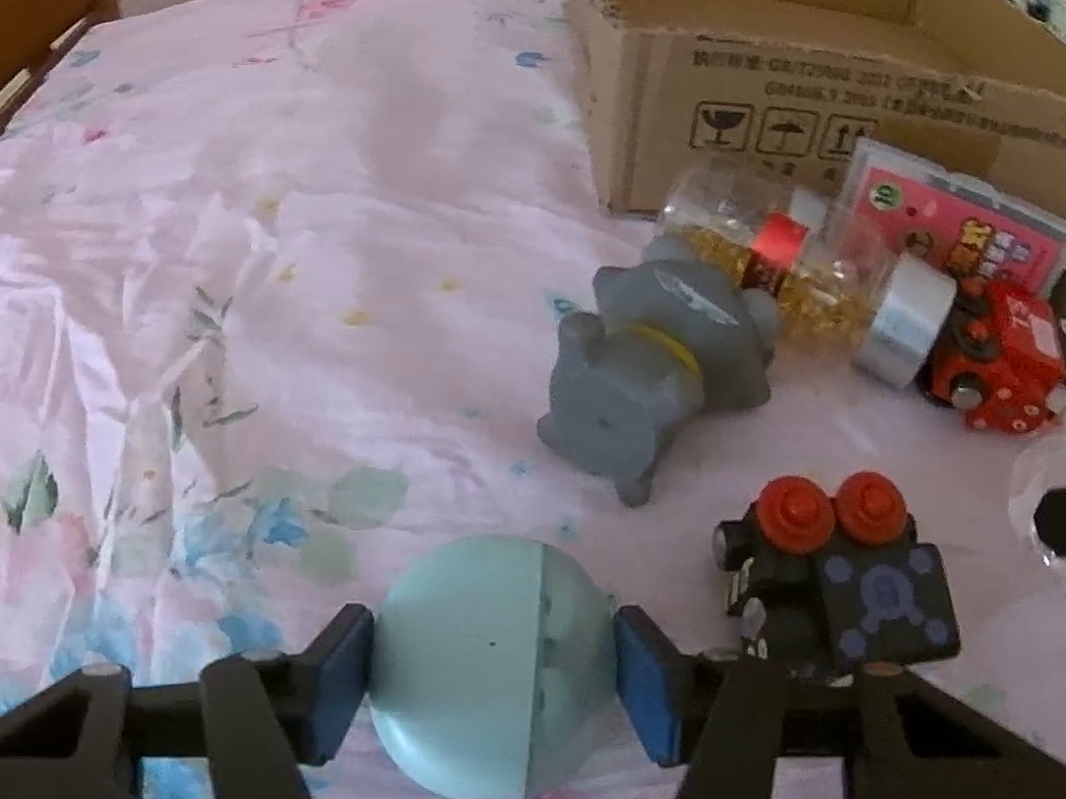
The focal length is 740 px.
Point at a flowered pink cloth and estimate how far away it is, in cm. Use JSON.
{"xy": [220, 343], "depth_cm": 21.6}
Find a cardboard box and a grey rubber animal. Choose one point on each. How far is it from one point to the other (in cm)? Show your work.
Cardboard box: pixel (948, 82), depth: about 19.5 cm
Grey rubber animal: pixel (675, 343), depth: about 17.9 cm
Gap in the image plane: about 15.0 cm
Depth gap = 19.5 - 17.9 = 1.6 cm
Total distance = sqrt(gap in the image plane^2 + depth gap^2) = sqrt(15.0^2 + 1.6^2) = 15.1 cm
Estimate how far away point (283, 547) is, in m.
0.179
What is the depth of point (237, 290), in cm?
22.9
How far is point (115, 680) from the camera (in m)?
0.086
